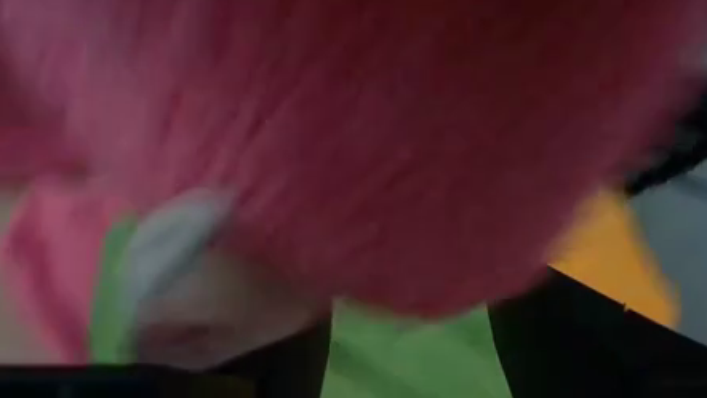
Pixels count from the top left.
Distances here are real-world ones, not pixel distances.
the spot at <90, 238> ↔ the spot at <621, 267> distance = 39.1cm
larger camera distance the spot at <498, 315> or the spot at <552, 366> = the spot at <498, 315>
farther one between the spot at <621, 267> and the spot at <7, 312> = the spot at <621, 267>
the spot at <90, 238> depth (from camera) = 26.3cm
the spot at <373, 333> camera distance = 29.8cm
